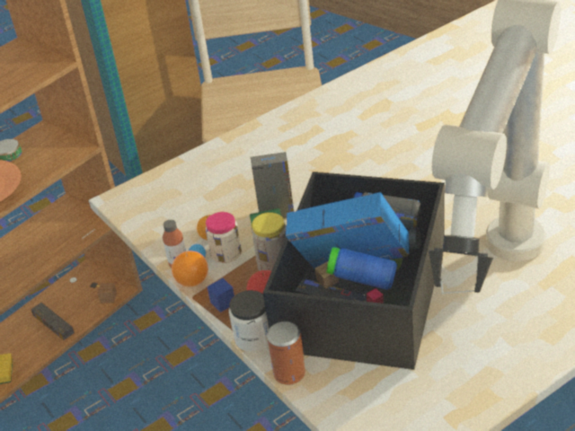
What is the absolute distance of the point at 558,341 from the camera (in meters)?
2.065

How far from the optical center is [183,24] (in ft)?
12.511

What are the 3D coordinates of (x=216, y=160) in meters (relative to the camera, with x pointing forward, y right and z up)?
(2.672, -0.188, 0.145)

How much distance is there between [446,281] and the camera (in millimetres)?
2233

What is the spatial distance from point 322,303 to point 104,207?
80.3cm

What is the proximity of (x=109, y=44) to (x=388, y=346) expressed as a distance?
1904 millimetres

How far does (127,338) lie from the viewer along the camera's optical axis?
343.7cm

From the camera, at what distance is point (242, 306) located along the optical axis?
208.3 centimetres

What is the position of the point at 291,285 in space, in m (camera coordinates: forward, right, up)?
(2.194, 0.009, -0.152)

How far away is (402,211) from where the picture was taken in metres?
2.203

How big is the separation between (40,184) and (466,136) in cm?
166.5

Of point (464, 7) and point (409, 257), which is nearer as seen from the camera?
point (409, 257)

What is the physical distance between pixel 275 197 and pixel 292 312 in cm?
45.0

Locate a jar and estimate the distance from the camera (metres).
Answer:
[268, 239], 2.230 metres

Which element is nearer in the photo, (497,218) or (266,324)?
(266,324)

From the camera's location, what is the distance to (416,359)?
80.97 inches

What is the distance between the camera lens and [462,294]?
2196 mm

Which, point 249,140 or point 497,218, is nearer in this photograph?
point 497,218

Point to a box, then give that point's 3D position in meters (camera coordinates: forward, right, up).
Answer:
(272, 182), at (2.386, -0.035, 0.077)
